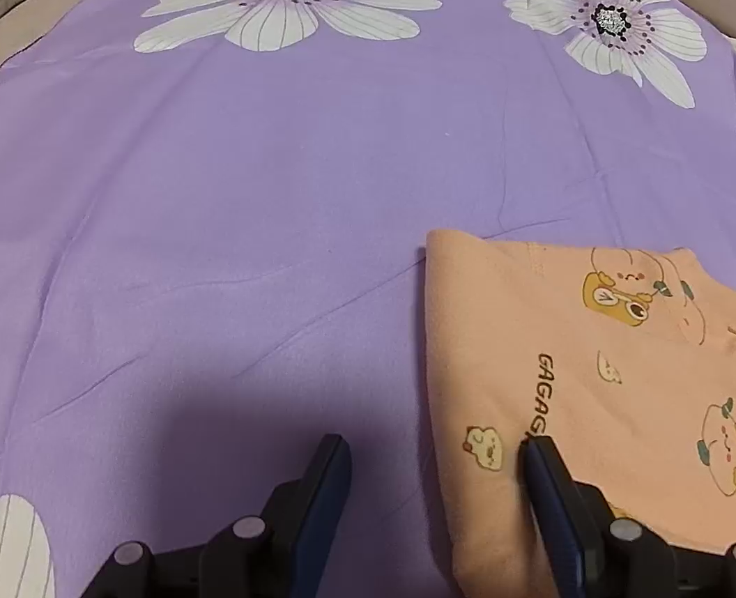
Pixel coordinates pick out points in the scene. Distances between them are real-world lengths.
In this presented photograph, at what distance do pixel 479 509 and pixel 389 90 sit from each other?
0.669 feet

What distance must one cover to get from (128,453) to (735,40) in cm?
75.4

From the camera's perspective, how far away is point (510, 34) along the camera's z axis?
29.3cm

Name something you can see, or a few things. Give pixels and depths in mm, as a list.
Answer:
- small peach garment (665,412): 121 mm
- bed (275,176): 166 mm

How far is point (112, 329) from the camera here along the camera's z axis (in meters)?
0.124

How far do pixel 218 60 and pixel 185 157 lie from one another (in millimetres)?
89

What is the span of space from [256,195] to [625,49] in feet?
1.303

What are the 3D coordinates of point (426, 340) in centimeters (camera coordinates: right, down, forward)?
(1.7, 1.2, 12.5)

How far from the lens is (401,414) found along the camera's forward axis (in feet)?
0.402

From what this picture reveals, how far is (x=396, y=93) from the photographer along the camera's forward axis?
0.212m

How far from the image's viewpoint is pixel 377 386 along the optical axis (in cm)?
12.6

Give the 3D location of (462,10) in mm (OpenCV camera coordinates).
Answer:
(69, -255, 307)

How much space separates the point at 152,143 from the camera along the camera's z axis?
16.9 cm

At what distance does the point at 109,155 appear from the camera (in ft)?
0.538

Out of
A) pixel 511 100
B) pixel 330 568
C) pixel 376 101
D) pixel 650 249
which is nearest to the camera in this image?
pixel 330 568

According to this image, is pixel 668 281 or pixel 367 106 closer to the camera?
pixel 668 281

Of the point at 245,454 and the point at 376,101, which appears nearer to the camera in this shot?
the point at 245,454

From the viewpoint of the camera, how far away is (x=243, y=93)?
7.67 inches
